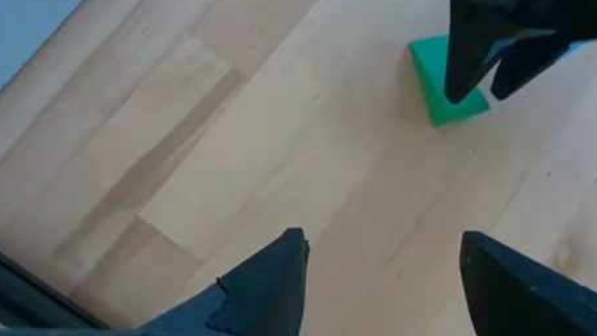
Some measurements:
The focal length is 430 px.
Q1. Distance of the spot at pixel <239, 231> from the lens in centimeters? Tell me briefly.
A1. Close to 26.2cm.

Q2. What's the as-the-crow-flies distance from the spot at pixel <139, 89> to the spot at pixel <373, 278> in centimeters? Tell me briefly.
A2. Best guess: 18.4cm.

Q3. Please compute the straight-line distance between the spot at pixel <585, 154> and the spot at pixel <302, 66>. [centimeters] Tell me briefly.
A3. About 21.7cm, straight-line.

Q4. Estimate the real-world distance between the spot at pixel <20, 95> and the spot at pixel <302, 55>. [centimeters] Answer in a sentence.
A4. That's roughly 16.3cm.

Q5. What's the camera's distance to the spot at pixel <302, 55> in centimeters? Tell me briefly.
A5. Approximately 27.7cm.

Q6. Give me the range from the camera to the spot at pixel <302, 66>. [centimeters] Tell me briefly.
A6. 27.6cm.

